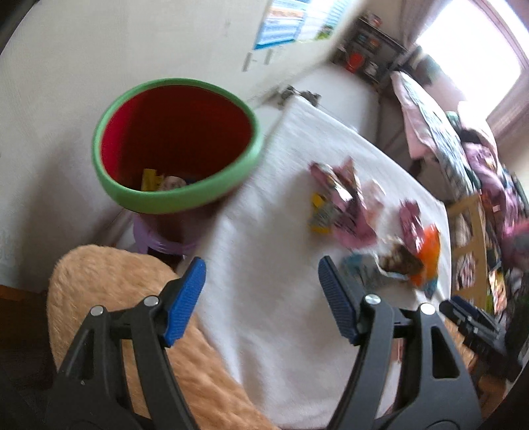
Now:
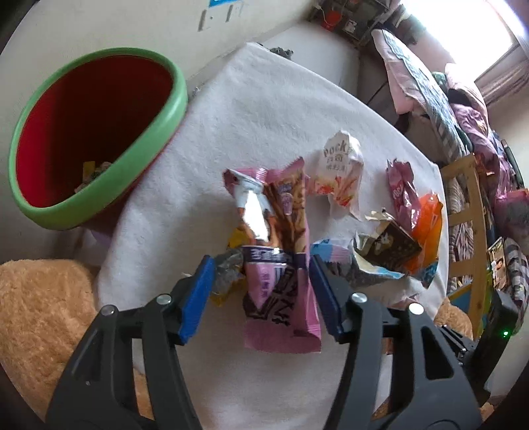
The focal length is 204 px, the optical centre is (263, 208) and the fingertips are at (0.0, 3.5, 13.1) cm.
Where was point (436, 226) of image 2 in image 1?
[435, 248]
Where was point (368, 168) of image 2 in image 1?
[385, 206]
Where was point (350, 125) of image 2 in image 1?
[372, 172]
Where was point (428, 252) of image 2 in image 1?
[430, 269]
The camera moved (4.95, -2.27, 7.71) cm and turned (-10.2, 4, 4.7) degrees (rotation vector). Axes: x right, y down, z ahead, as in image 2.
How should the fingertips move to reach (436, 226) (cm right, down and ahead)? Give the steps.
In image 1: (435, 248)
Lens distortion: too large to triangulate
Estimated depth ≈ 18.0 cm
Right of the camera ≈ 21.1 cm
Down from the camera ≈ 2.2 cm
Offset = (right, down, depth) - fingertips = (21.1, 2.2, 18.0) - (0.0, 3.5, 13.1) = (21.1, -1.3, 4.9) cm
Would closing now pinch that exact spot? no
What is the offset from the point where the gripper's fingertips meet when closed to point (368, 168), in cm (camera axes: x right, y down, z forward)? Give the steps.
In image 1: (385, 206)
Lens distortion: too large to triangulate
Estimated depth ≈ 25.6 cm
Right of the camera ≈ 14.9 cm
Down from the camera ≈ -5.5 cm
Offset = (right, down, depth) - fingertips = (14.9, -5.5, 25.6) - (0.0, 3.5, 13.1) = (14.9, -9.0, 12.5) cm
Would closing now pinch that exact spot? no
